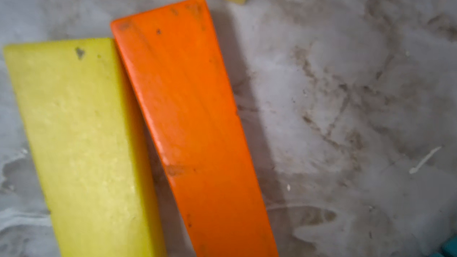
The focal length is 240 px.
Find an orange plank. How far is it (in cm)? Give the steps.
Position in the image: (165, 39)
Edge pixels: (158, 153), (241, 125)
Span in the image = sqrt((241 - 158)^2 + (153 - 125)^2) = 88 px
Physical span: about 2.9 cm
Distance from the camera = focal length * physical span / span in the image = 240 * 2.9 / 88 = 7.9 cm
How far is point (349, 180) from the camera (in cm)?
10.8
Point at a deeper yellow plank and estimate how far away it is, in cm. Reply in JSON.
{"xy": [74, 94], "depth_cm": 7.2}
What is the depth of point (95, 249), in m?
0.082
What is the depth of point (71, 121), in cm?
7.4
